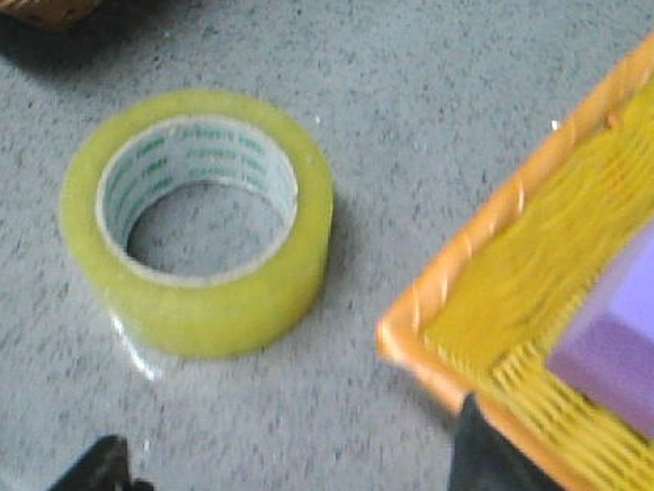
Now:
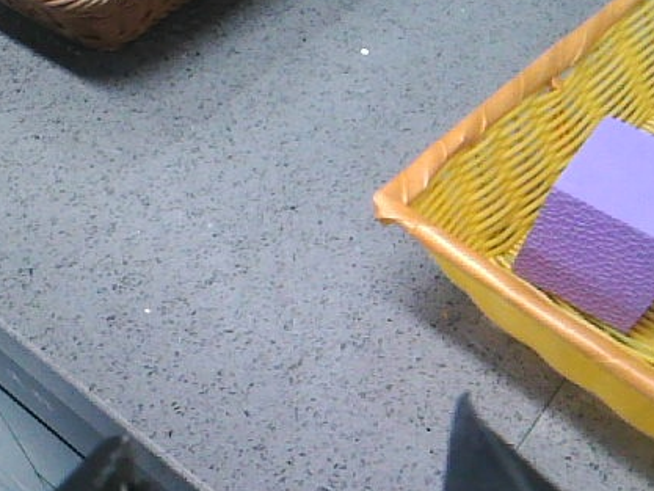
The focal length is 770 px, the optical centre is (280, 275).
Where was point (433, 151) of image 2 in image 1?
[454, 246]
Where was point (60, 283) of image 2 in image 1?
[3, 367]
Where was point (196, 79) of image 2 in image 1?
[166, 72]
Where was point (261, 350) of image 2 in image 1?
[241, 459]
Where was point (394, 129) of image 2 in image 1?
[405, 144]
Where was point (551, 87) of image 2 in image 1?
[607, 125]
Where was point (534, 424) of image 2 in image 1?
out of view
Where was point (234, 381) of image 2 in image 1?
out of view
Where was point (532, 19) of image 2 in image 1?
out of view
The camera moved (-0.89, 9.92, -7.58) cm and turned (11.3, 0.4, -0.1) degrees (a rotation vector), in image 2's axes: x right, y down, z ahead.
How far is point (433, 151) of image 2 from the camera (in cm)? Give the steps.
Match in image 1: (454, 246)
Lens distortion: small
Without the rotation = (454, 246) rotated by (-11.3, -0.4, 0.1) degrees = (450, 399)
Disparity in y = 399 - 151 = 248 px
Pixels from centre = 399 - 275 = 124 px
Depth = (focal length * move down - pixels from centre * move ahead) / disparity = (770 * 9.92 - 124 * (-7.58)) / 248 = (7638.4 - (-939.92)) / 248 = 8578.32 / 248 = 34.6 cm
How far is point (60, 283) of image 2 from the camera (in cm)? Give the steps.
Match in image 1: (3, 367)
Lens distortion: small
Without the rotation = (3, 367) rotated by (-11.3, -0.4, 0.1) degrees = (-16, 527)
Disparity in y = 527 - 283 = 244 px
Pixels from centre = 527 - 275 = 252 px
Depth = (focal length * move down - pixels from centre * move ahead) / disparity = (770 * 9.92 - 252 * (-7.58)) / 244 = (7638.4 - (-1910.16)) / 244 = 9548.56 / 244 = 39.1 cm
